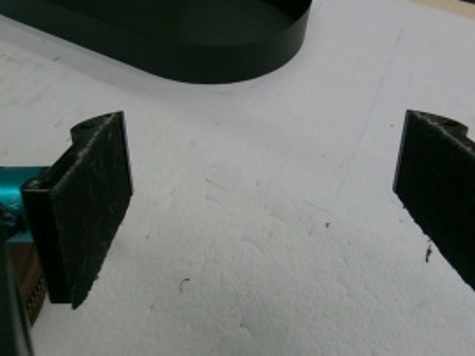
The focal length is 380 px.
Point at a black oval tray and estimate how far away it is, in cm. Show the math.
Location: (188, 11)
Edges: (0, 14), (307, 14)
Size in the image = 307 − 0 = 307 px
Physical size ≈ 23.8 cm
Distance from the camera = focal length × physical size ÷ size in the image = 380 × 23.8 ÷ 307 = 29.5 cm
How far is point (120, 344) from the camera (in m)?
0.148
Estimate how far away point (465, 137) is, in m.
0.090
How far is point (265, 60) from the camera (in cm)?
25.3
